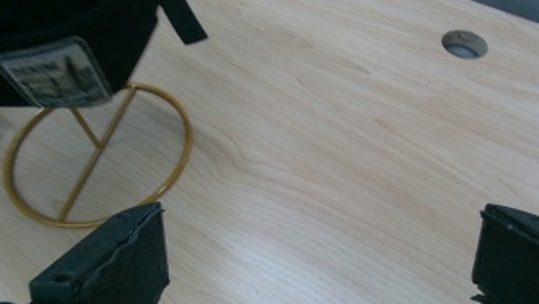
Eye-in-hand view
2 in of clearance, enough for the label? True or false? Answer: True
